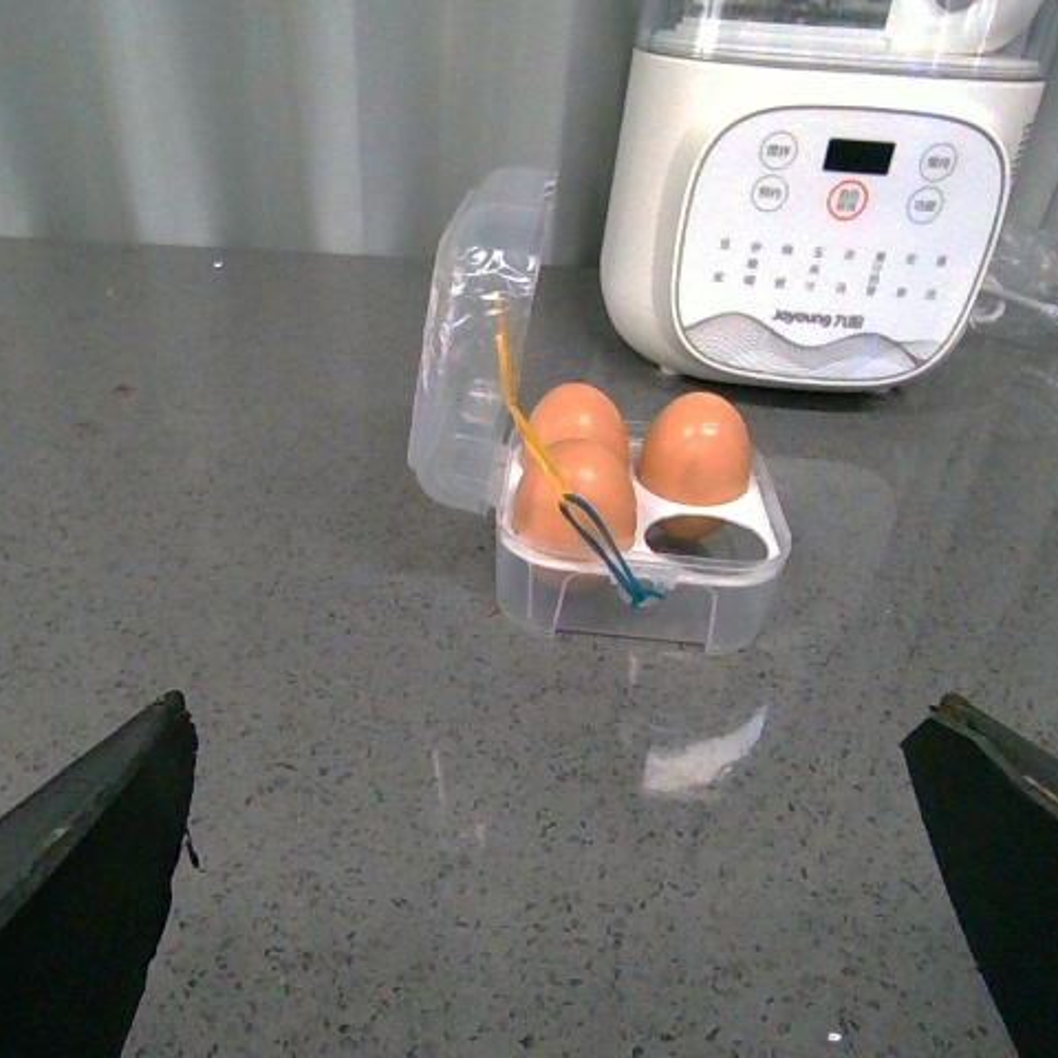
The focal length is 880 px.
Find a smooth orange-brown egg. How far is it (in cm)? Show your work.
Pixel: (574, 413)
Opposite edges: (537, 406), (624, 429)
Size in the image = sqrt((624 - 537)^2 + (429 - 406)^2) = 90 px
True size ≈ 3.4 cm
Depth = focal length * true size / size in the image = 880 * 3.4 / 90 = 33.2 cm
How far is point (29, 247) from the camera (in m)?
0.707
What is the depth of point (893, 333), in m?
0.449
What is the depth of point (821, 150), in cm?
40.8
